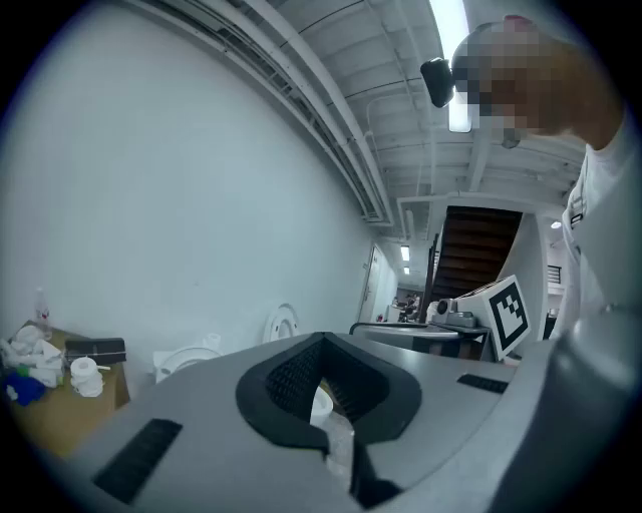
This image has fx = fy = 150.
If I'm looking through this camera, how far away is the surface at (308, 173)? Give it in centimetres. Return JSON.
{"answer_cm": 139}

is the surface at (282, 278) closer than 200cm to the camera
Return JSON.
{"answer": true}

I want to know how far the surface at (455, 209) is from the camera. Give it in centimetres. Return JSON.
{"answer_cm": 180}

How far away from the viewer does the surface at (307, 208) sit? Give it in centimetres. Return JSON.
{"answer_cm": 144}

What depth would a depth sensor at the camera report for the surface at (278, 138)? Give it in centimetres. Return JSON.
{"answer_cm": 104}

